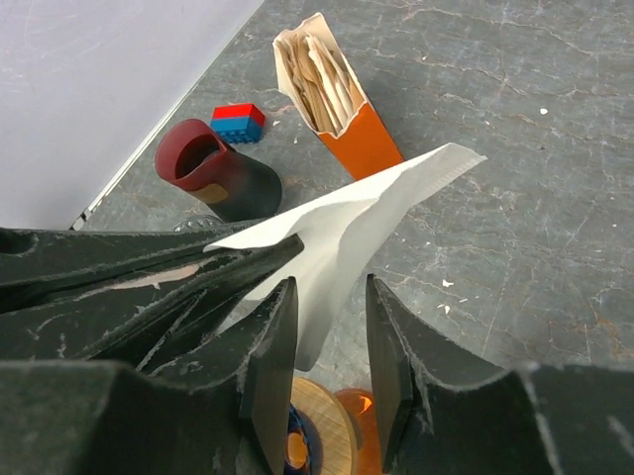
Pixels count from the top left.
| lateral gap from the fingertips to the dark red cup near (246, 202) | left by 4.0 in |
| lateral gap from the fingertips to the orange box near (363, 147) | right by 1.1 in |
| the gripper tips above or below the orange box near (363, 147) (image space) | below |
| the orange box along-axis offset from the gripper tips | 9.5 in |
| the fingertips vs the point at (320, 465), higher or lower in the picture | higher |
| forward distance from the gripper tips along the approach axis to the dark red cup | 10.2 in |
